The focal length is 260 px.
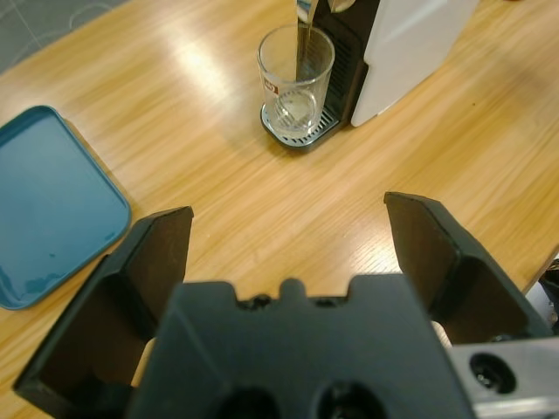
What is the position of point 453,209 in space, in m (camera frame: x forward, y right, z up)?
(0.314, 0.204, 0.020)

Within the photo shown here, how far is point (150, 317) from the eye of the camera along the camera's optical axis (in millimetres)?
84

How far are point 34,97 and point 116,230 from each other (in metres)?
0.252

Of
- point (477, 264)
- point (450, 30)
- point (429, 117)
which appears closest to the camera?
point (477, 264)

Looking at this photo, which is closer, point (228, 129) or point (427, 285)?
point (427, 285)

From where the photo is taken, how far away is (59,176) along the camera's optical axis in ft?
1.048

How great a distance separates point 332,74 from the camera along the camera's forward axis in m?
0.278

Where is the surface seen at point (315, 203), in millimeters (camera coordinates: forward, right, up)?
(315, 37, 27)

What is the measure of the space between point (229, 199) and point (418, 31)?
10.25 inches

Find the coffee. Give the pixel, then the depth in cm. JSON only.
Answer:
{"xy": [303, 48], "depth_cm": 27.6}

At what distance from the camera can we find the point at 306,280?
287 mm

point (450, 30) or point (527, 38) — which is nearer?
point (450, 30)

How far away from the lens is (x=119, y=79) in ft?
1.198

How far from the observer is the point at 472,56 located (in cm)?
38.8

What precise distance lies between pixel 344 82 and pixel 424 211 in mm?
231

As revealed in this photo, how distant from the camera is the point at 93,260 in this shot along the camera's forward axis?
29.0cm

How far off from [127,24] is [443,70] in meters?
0.487

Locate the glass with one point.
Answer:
(296,85)

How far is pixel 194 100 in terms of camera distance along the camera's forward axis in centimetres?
35.7
